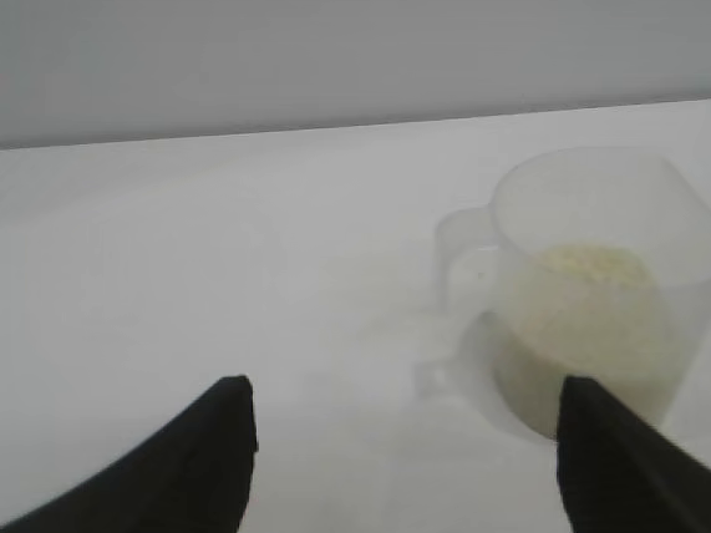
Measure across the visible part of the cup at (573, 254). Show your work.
Physical size ≈ 9.5 cm
Endpoints: (513, 169), (673, 396)
Apparent size = √((673 - 513)² + (396 - 169)²) = 278 px
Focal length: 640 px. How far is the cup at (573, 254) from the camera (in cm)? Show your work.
Depth = focal length · physical size / apparent size = 640 · 9.5 / 278 = 21.9 cm
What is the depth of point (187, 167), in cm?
37.0
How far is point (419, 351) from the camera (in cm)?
25.3
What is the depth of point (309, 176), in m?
0.357
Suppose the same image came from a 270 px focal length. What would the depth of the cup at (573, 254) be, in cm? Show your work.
Depth = focal length · physical size / apparent size = 270 · 9.5 / 278 = 9.2 cm
